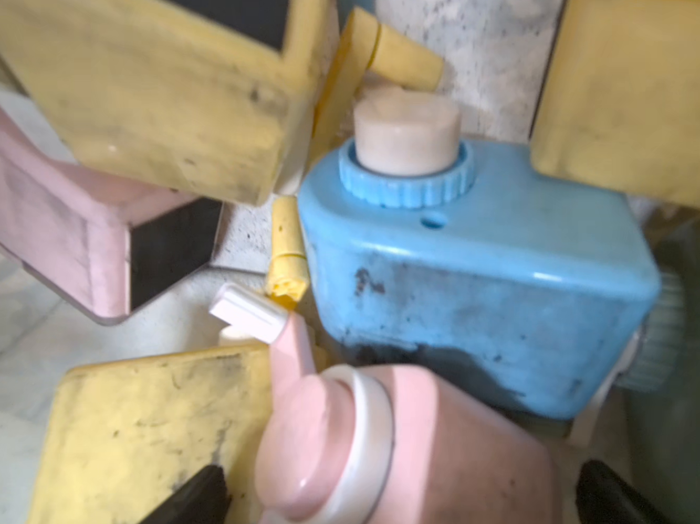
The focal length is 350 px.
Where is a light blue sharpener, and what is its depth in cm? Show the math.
Position in the image: (485, 271)
Endpoints: (299, 211), (643, 319)
Size in pixels = √((643 - 299)² + (319 - 211)²) = 361 px
Actual size ≈ 7.6 cm
Distance = focal length · actual size / size in pixels = 350 · 7.6 / 361 = 7.4 cm
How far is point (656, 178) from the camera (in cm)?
7.4
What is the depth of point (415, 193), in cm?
7.7
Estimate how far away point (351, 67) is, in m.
0.088
